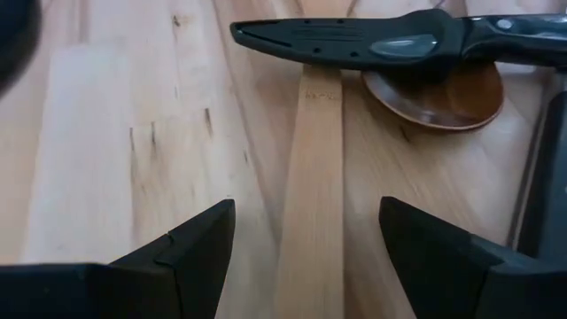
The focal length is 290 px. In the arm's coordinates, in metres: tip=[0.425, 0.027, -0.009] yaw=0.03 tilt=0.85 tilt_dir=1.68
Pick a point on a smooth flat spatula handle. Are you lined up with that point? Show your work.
Smooth flat spatula handle: at (315, 177)
Going straight down, the gripper lands at: (312, 213)
Gap right in the image ~ 0.002 m
Gap up in the image ~ 0.015 m
Image right, in the arm's axes = (cos(yaw), sin(yaw)) = (cos(0.03), sin(0.03)) = (1.000, 0.030)
Image up, in the arm's axes = (-sin(yaw), cos(yaw)) = (-0.030, 1.000)
Move = gap right * image right + gap up * image up = 0.002 * (1.000, 0.030) + 0.015 * (-0.030, 1.000) = (0.002, 0.015) m
Target = tip + move = (0.425, 0.027) + (0.002, 0.015) = (0.427, 0.042) m
Distance to move = sqrt(0.002**2 + 0.015**2) = 0.015 m
Lined up (within 0.02 m)? 0.015 < 0.02, so yes
